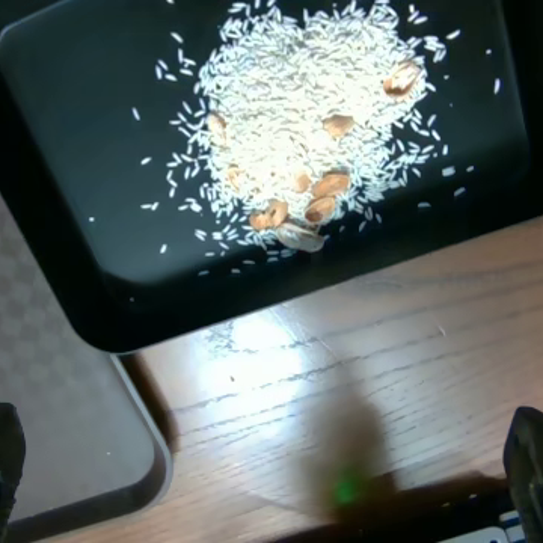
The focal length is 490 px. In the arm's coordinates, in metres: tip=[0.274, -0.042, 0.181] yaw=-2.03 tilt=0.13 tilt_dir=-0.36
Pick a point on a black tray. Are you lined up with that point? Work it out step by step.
Black tray: at (52, 91)
Spot straight below the gripper: (264, 232)
Offset right in the image ≈ -0.113 m
Offset up in the image ≈ 0.076 m
Image right, in the arm's axes = (cos(yaw), sin(yaw)) = (cos(-2.03), sin(-2.03)) = (-0.443, -0.896)
Image up, in the arm's axes = (-sin(yaw), cos(yaw)) = (0.896, -0.443)
Move = offset right × image right + offset up × image up = -0.113 × (-0.443, -0.896) + 0.076 × (0.896, -0.443) = (0.118, 0.068) m
New position = tip + move = (0.274, -0.042) + (0.118, 0.068) = (0.392, 0.026) m
Distance to move = √(0.118² + 0.068²) = 0.136 m
Lined up (within 0.02 m)? 0.136 ≥ 0.02, so no
